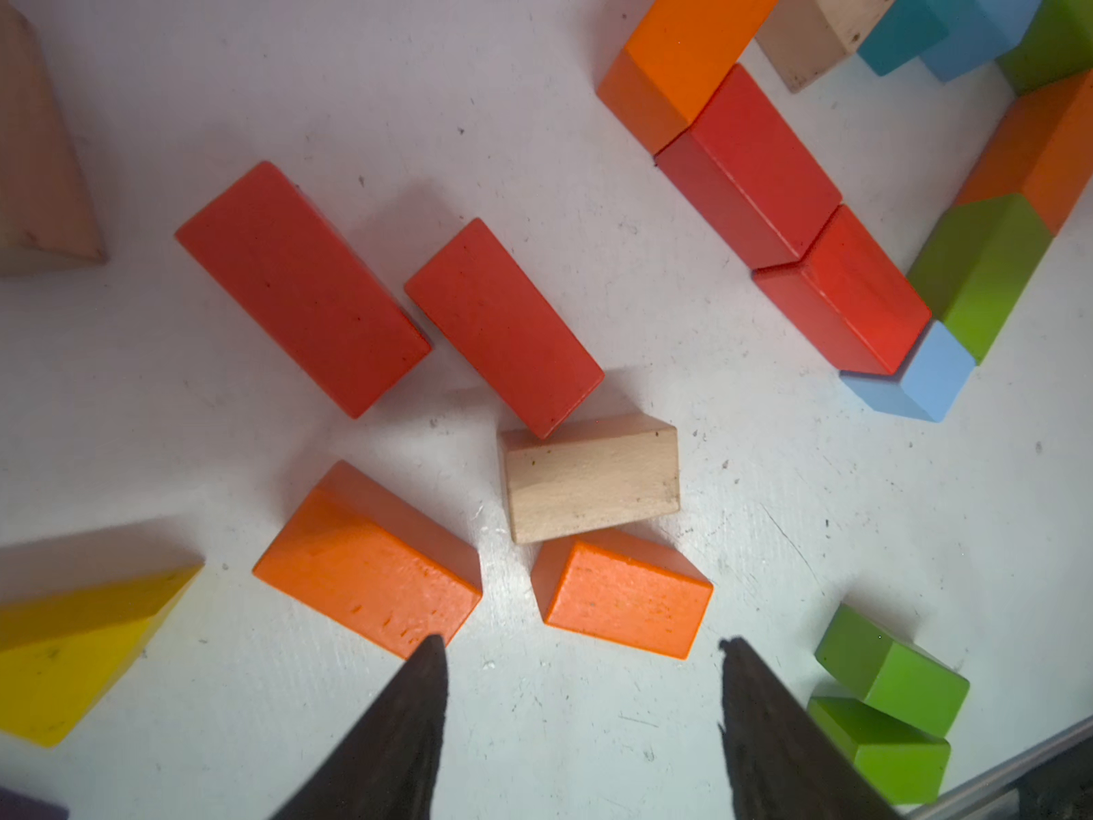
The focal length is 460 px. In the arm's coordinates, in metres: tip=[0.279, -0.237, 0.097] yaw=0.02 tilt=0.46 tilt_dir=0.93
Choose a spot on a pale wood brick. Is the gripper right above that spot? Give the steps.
Pale wood brick: at (591, 479)
Going straight down, the gripper lands at: (527, 550)
Error right in the picture: about 0.020 m
Error up in the picture: about 0.022 m
Picture right, in the arm's axes = (cos(yaw), sin(yaw)) = (cos(0.02), sin(0.02)) = (1.000, 0.020)
Picture up, in the arm's axes = (-sin(yaw), cos(yaw)) = (-0.020, 1.000)
Move = error right * picture right + error up * picture up = 0.020 * (1.000, 0.020) + 0.022 * (-0.020, 1.000) = (0.020, 0.022) m
Target = tip + move = (0.279, -0.237) + (0.020, 0.022) = (0.299, -0.215) m
Length of the move = sqrt(0.020^2 + 0.022^2) = 0.030 m
Lined up (within 0.02 m)? 0.030 >= 0.02, so no
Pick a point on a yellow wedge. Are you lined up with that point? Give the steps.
Yellow wedge: at (40, 653)
Going straight down, the gripper lands at: (527, 550)
Error right in the picture: about -0.126 m
Error up in the picture: about -0.012 m
Picture right, in the arm's axes = (cos(yaw), sin(yaw)) = (cos(0.02), sin(0.02)) = (1.000, 0.020)
Picture up, in the arm's axes = (-sin(yaw), cos(yaw)) = (-0.020, 1.000)
Move = error right * picture right + error up * picture up = -0.126 * (1.000, 0.020) + (-0.012) * (-0.020, 1.000) = (-0.126, -0.015) m
Target = tip + move = (0.279, -0.237) + (-0.126, -0.015) = (0.153, -0.252) m
Length of the move = sqrt((-0.126)^2 + (-0.015)^2) = 0.127 m
Lined up (within 0.02 m)? 0.127 >= 0.02, so no
